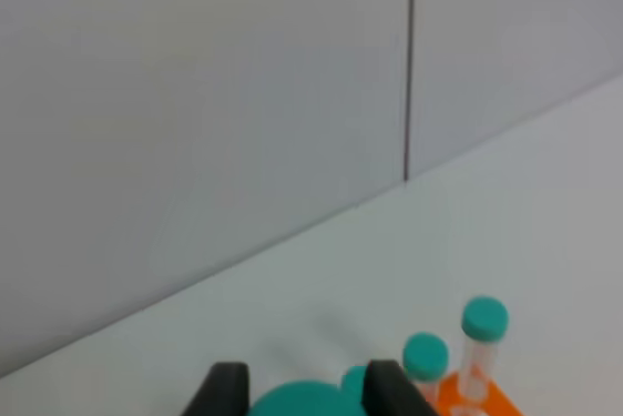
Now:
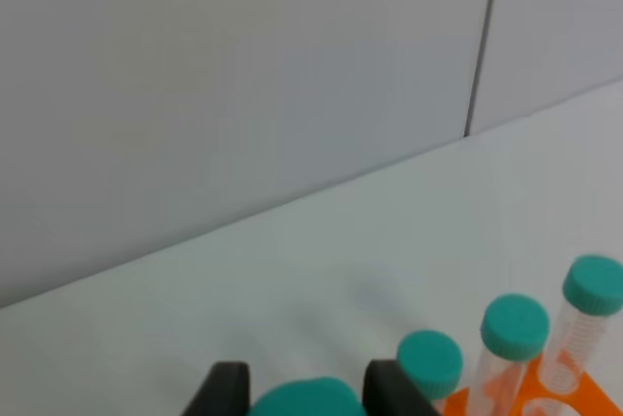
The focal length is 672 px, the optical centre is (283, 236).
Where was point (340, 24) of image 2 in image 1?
[286, 104]
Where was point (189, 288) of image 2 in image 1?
[174, 332]
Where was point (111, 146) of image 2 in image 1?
[102, 220]
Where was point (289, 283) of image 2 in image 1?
[258, 321]
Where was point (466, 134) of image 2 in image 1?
[404, 178]
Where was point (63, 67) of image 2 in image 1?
[60, 163]
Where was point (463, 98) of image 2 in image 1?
[398, 148]
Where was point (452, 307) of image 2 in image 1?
[393, 333]
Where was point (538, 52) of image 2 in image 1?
[458, 105]
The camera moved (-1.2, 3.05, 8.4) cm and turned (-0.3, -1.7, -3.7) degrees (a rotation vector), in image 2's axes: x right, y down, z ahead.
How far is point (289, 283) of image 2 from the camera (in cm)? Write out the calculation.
Match in image 1: (258, 321)
Lens distortion: small
With the camera's turn undone = (258, 321) rotated by (0.3, 1.7, 3.7) degrees = (273, 316)
Shift in y = 316 - 283 = 33 px
Pixels from centre = 316 - 236 = 80 px
Depth = (focal length * move down - pixels from centre * move ahead) / shift = (672 * 3.05 - 80 * 8.4) / 33 = (2049.6 - 672) / 33 = 1377.6 / 33 = 41.7 cm
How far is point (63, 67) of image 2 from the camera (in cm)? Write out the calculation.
Match in image 1: (60, 163)
Lens distortion: small
With the camera's turn undone = (60, 163) rotated by (0.3, 1.7, 3.7) degrees = (87, 147)
Shift in y = 147 - 67 = 80 px
Pixels from centre = 147 - 236 = -89 px
Depth = (focal length * move down - pixels from centre * move ahead) / shift = (672 * 3.05 - (-89) * 8.4) / 80 = (2049.6 - (-747.6)) / 80 = 2797.2 / 80 = 35.0 cm
